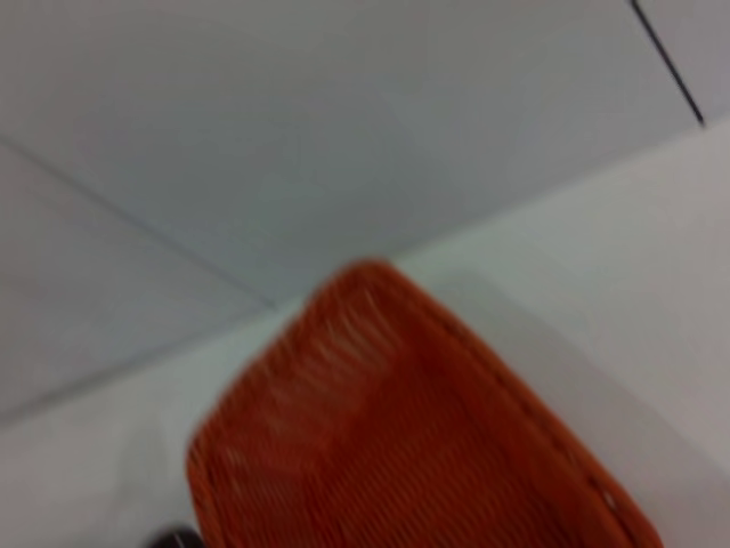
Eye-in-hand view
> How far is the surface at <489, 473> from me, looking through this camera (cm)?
42.8 cm
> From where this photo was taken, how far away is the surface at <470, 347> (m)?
0.388 m
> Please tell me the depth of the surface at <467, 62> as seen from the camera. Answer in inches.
16.3 in
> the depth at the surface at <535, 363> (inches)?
17.5 in
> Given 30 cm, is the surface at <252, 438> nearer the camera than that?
Nope
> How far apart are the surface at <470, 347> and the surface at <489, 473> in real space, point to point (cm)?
9.3 cm
